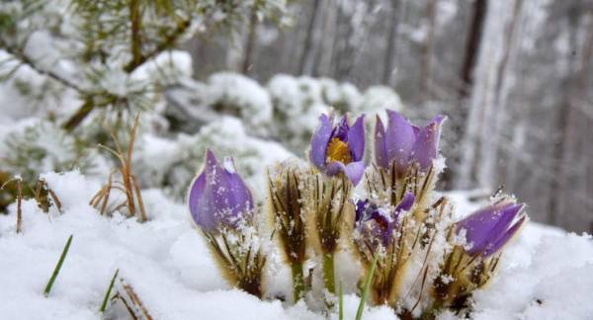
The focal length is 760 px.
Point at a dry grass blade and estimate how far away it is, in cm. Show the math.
Position in the image: (125, 181)
Edge pixels: (120, 208), (137, 114)
Span in pixels = sqrt((137 - 120)^2 + (208 - 114)^2) = 96 px
True span ≈ 6.9 cm
Depth = focal length * true span / span in pixels = 760 * 6.9 / 96 = 54.6 cm
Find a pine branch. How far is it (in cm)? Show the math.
Position in the image: (128, 69)
Edge pixels: (63, 127), (190, 21)
Span in pixels = sqrt((190 - 63)^2 + (127 - 21)^2) = 165 px
True span ≈ 17.3 cm
Depth = focal length * true span / span in pixels = 760 * 17.3 / 165 = 79.7 cm
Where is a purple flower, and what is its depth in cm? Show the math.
Position in the image: (219, 197)
Edge pixels: (208, 149), (227, 227)
Span in pixels = sqrt((227 - 208)^2 + (227 - 149)^2) = 80 px
True span ≈ 4.6 cm
Depth = focal length * true span / span in pixels = 760 * 4.6 / 80 = 43.7 cm
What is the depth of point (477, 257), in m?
0.433
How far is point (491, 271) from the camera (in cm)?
44.6
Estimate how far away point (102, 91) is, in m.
0.775
